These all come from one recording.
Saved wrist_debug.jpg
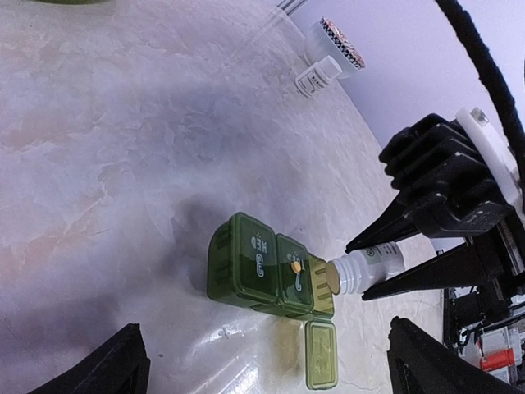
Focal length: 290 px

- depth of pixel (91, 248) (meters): 0.106
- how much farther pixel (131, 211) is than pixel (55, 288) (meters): 0.041
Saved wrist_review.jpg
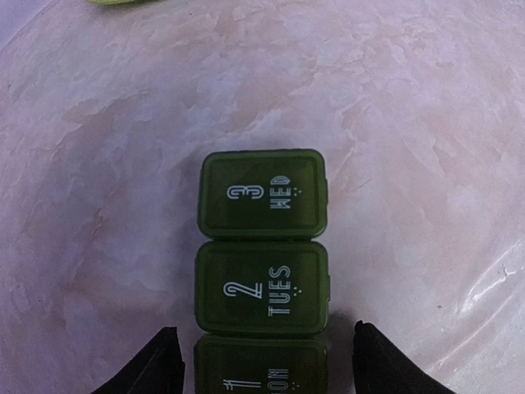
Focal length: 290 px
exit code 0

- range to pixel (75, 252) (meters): 0.119
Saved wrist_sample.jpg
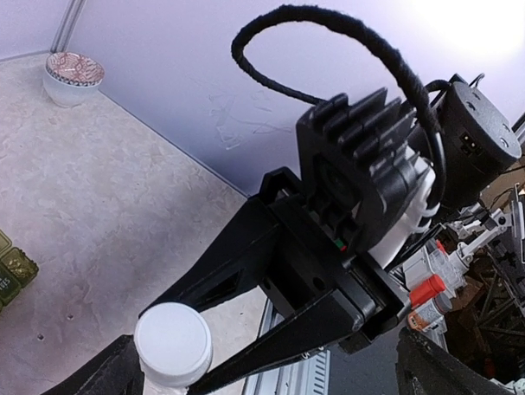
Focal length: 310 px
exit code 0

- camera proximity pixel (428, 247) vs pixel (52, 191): pixel (52, 191)
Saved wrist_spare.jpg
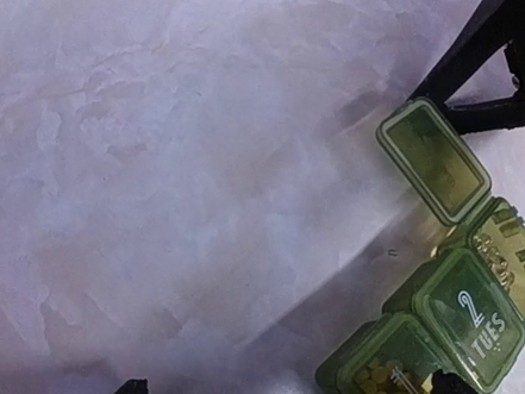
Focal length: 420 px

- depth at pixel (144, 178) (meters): 0.123
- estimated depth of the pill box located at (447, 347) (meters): 0.099
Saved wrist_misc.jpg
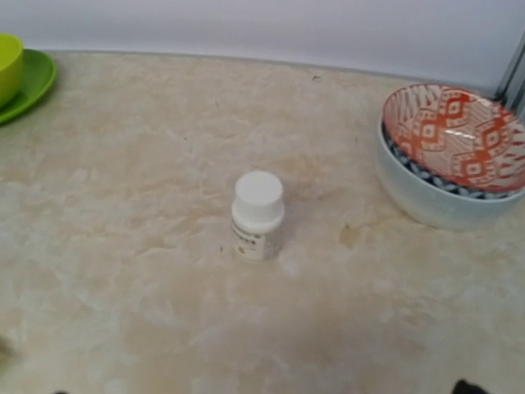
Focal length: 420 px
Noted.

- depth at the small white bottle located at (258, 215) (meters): 0.247
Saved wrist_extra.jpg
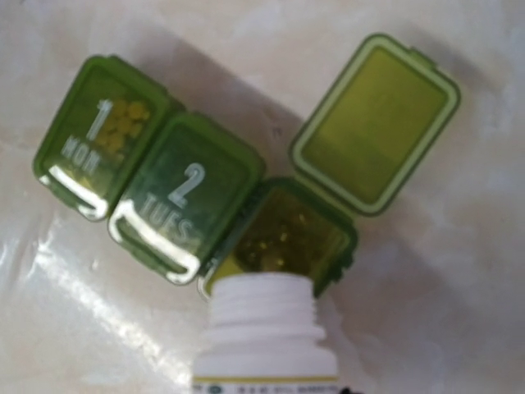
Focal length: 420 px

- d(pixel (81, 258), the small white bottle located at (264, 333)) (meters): 0.080
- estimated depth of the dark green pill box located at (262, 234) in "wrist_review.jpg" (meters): 0.086
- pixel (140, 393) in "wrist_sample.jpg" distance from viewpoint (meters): 0.091
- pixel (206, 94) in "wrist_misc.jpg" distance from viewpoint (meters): 0.415
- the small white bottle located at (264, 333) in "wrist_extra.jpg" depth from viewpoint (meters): 0.085
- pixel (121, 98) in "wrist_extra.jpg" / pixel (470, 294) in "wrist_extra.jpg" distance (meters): 0.120
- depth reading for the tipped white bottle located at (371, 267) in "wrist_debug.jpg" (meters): 0.159
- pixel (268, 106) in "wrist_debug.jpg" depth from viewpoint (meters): 0.278
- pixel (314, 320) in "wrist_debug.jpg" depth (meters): 0.153
